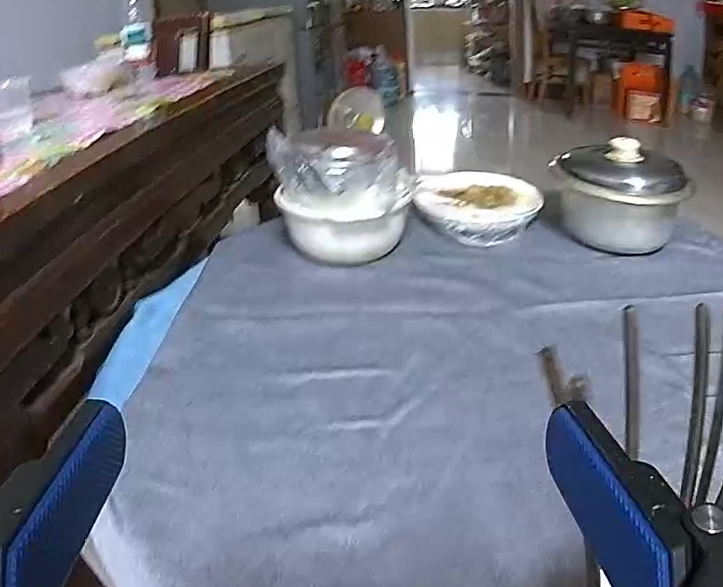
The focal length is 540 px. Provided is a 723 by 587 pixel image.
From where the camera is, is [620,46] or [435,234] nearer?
[435,234]

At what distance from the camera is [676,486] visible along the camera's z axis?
365 mm

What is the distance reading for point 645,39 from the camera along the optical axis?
349.5cm

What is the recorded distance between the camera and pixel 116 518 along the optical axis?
1.198 ft

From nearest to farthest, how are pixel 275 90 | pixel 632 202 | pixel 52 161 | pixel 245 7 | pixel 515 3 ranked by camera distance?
pixel 52 161
pixel 632 202
pixel 275 90
pixel 245 7
pixel 515 3

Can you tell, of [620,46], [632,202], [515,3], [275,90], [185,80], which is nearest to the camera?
[632,202]

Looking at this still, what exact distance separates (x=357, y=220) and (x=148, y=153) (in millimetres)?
268

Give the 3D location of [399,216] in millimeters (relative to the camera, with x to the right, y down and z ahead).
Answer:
(49, -99, 689)

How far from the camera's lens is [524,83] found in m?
4.47

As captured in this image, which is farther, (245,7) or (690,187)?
(245,7)

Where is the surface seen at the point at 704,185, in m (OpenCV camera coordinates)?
(1.958, -0.571, 2.565)

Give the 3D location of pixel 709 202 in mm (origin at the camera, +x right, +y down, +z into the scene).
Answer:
(1820, -438, 2357)

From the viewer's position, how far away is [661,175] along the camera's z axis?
0.65 meters

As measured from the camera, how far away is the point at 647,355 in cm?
51.0

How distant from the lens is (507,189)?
0.84 meters

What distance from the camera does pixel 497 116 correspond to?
3.84 metres

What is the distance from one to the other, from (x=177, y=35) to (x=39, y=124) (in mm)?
859

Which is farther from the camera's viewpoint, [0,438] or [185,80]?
[185,80]

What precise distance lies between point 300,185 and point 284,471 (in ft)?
1.22

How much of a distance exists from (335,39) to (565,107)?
199.5 cm

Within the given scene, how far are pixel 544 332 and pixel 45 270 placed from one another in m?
0.51

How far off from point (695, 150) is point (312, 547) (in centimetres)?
379.5

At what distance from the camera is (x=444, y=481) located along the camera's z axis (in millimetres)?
402
